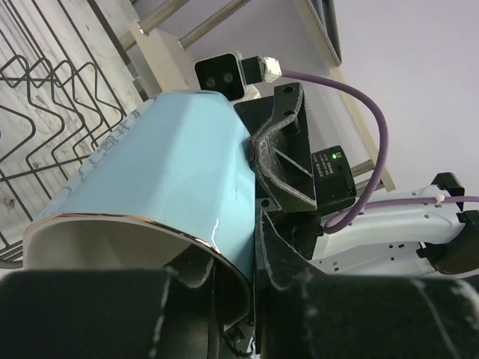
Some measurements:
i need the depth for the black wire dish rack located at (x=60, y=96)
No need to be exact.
Roughly 408 millimeters from the viewpoint.
